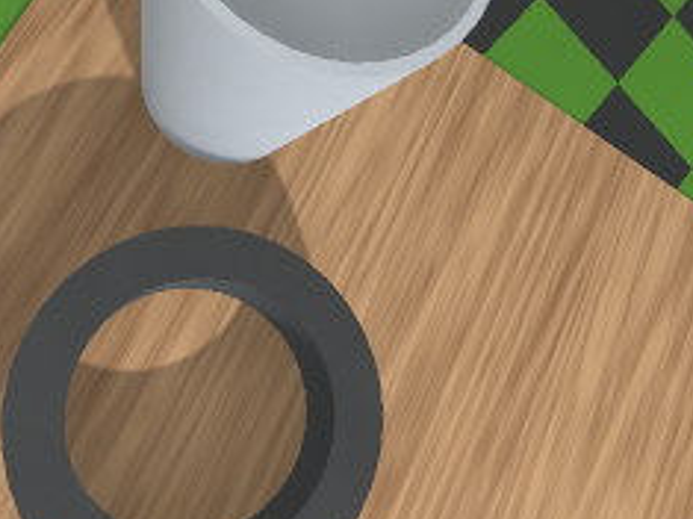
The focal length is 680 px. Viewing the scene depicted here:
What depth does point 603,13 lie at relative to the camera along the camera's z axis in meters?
0.303

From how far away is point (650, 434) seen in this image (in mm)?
275

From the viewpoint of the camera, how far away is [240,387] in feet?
0.702

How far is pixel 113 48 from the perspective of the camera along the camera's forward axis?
21.4cm

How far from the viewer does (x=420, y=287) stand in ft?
0.807

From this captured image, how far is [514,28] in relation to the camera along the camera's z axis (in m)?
0.283

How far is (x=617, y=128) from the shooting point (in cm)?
29.6

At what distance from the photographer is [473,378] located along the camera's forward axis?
0.815 ft
